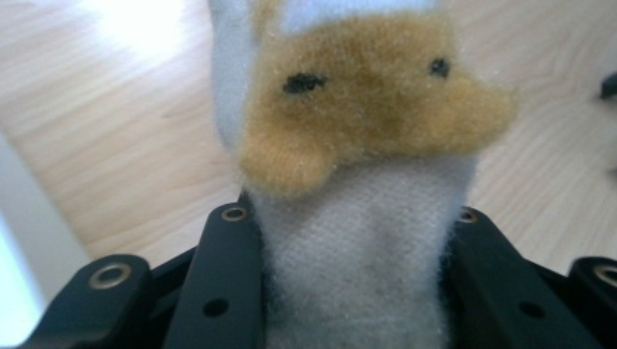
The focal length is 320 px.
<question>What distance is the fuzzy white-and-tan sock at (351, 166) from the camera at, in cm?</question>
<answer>6.2 centimeters</answer>
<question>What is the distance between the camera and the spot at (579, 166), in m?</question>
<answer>0.248 meters</answer>
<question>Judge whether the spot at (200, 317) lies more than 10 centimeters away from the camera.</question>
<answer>no</answer>
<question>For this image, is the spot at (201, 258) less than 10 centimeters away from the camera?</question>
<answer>yes</answer>
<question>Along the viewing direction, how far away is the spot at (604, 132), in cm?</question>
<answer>26.3 centimeters</answer>
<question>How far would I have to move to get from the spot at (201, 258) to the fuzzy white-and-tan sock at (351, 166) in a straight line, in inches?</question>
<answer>1.4 inches</answer>
